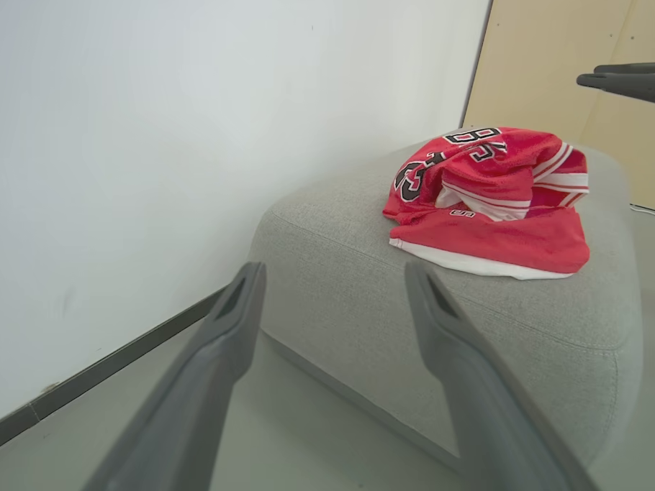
Any idea how wide the jersey is?
22.3 cm
Tell me the distance from the camera to the jersey.
The depth is 38.5 cm.
